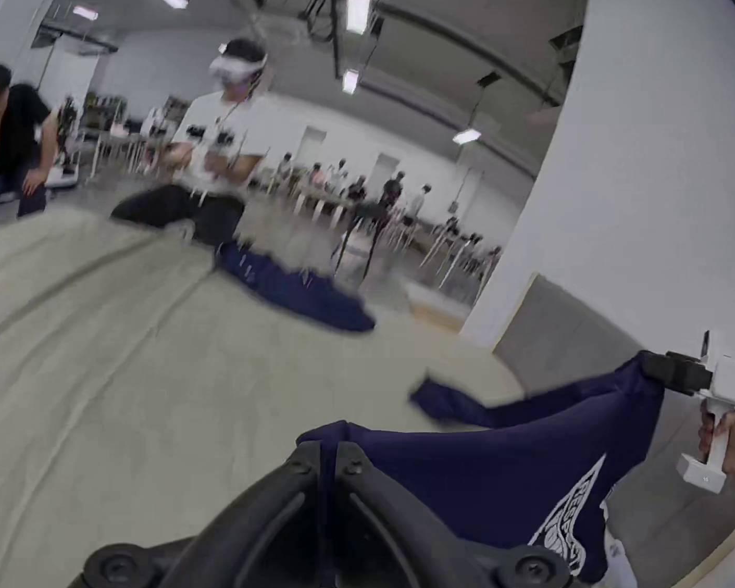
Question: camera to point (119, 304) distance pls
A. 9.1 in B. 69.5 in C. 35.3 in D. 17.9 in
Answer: D

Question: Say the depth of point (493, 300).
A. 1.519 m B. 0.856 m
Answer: A

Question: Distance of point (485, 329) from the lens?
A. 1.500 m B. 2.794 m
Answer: A

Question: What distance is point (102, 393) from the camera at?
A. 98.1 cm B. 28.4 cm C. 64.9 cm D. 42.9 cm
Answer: B

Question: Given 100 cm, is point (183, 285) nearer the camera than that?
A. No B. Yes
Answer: B

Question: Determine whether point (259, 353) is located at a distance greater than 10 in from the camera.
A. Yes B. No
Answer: A

